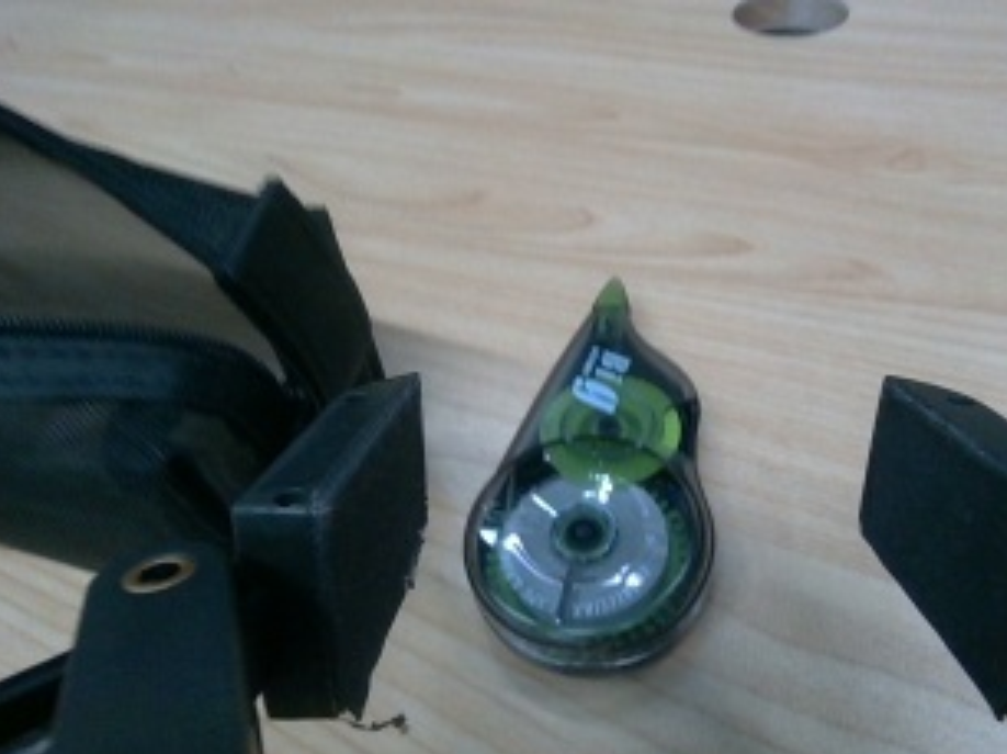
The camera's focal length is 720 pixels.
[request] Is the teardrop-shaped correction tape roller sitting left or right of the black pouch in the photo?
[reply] Right.
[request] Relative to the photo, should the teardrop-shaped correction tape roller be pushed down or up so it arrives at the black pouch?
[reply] Up.
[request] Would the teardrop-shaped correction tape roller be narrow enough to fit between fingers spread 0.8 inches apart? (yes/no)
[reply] No.
